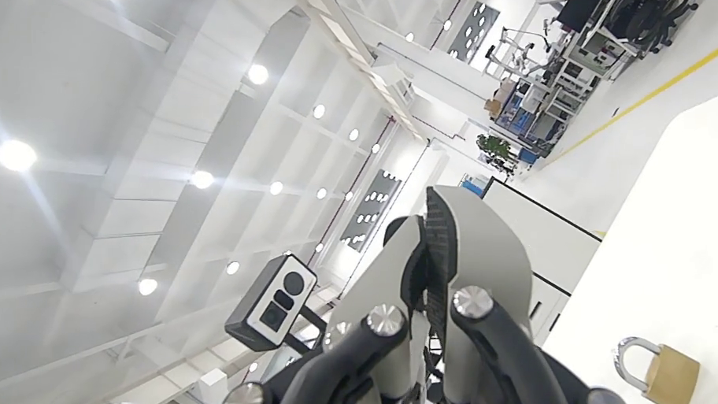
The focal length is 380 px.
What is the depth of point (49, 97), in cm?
264.0
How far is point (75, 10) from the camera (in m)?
2.531
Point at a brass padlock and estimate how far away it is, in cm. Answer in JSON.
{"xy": [672, 375], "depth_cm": 27.8}
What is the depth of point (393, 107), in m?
6.431
